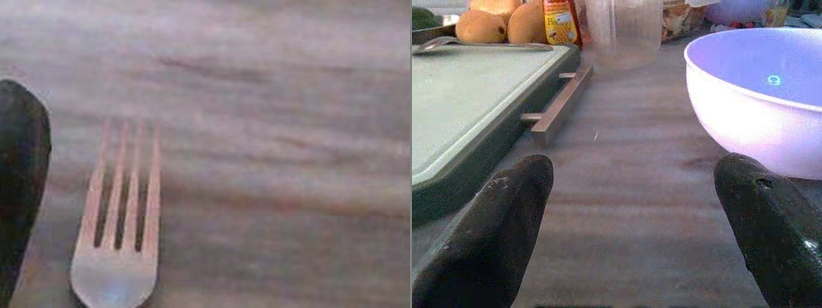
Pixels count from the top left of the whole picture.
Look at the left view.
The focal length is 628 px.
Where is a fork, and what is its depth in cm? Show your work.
Position in the image: (111, 279)
Endpoints: (72, 287), (144, 303)
Apparent span = √((144 - 72)² + (303 - 287)²) = 74 px
Real span ≈ 1.9 cm
Depth = focal length · real span / apparent span = 628 · 1.9 / 74 = 16.1 cm
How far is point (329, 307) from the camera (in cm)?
17.4
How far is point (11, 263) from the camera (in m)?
0.084
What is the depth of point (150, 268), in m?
0.174
